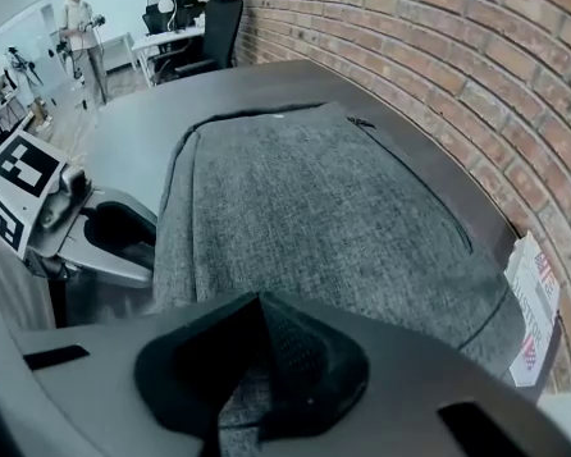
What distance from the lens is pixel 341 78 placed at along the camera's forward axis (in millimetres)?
544

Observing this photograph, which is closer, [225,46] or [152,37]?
[225,46]

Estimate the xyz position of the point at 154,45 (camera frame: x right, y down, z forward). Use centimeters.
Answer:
(-104.8, -148.0, 93.2)

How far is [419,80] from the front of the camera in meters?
0.361

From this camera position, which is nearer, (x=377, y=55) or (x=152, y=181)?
(x=152, y=181)

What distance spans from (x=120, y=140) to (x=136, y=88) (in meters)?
2.883

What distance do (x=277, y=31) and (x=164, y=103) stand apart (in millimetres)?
776

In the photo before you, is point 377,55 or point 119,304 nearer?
point 119,304

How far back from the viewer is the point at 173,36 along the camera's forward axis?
988 mm

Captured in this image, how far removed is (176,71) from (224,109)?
760mm

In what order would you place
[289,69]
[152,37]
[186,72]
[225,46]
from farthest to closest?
[152,37] > [225,46] > [186,72] > [289,69]

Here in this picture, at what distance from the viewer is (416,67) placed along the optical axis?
0.346 m

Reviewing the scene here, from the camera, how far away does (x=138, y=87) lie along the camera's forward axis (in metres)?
1.829

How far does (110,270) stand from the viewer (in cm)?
13.1

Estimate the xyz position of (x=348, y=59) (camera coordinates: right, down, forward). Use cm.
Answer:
(23.2, -54.9, 49.3)

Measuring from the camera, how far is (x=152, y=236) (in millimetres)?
193

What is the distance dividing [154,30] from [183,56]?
6.798 feet

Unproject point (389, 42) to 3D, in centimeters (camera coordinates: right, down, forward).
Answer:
(30.6, -48.2, 35.7)

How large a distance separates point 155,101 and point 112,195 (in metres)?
0.427

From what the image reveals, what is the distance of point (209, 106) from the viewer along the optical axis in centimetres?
39.2

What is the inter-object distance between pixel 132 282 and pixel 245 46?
1628 mm

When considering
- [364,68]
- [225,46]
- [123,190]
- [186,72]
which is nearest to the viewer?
[123,190]

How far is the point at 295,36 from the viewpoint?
0.616 m
